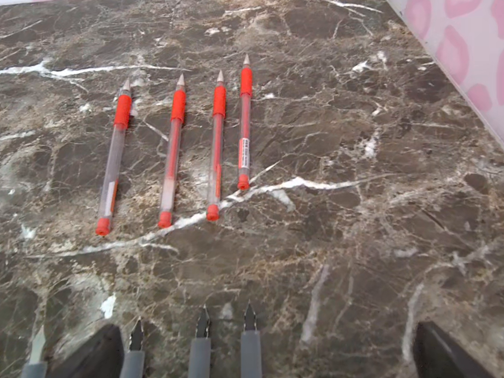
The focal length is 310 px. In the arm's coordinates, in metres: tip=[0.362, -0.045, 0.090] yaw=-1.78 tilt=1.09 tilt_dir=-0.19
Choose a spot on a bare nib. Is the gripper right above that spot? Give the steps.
Bare nib: at (204, 321)
Where the gripper would land: (267, 346)
Error right in the picture ≈ -0.035 m
Error up in the picture ≈ 0.011 m
Picture right, in the arm's axes = (cos(yaw), sin(yaw)) = (cos(-1.78), sin(-1.78)) = (-0.208, -0.978)
Picture up, in the arm's axes = (-sin(yaw), cos(yaw)) = (0.978, -0.208)
Move = error right × picture right + error up × picture up = -0.035 × (-0.208, -0.978) + 0.011 × (0.978, -0.208) = (0.018, 0.032) m
New position = tip + move = (0.362, -0.045) + (0.018, 0.032) = (0.380, -0.013) m
Distance to move = √(0.018² + 0.032²) = 0.037 m
Lined up (within 0.02 m)? 0.037 ≥ 0.02, so no
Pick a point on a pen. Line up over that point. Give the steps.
Pen: at (124, 102)
Where the gripper would land: (267, 346)
Error right in the picture ≈ -0.119 m
Error up in the picture ≈ 0.164 m
Picture right, in the arm's axes = (cos(yaw), sin(yaw)) = (cos(-1.78), sin(-1.78)) = (-0.208, -0.978)
Picture up, in the arm's axes = (-sin(yaw), cos(yaw)) = (0.978, -0.208)
Move = error right × picture right + error up × picture up = -0.119 × (-0.208, -0.978) + 0.164 × (0.978, -0.208) = (0.185, 0.082) m
New position = tip + move = (0.362, -0.045) + (0.185, 0.082) = (0.547, 0.037) m
Distance to move = √(0.185² + 0.082²) = 0.202 m
Lined up before the move (within 0.02 m)? 0.202 ≥ 0.02, so no
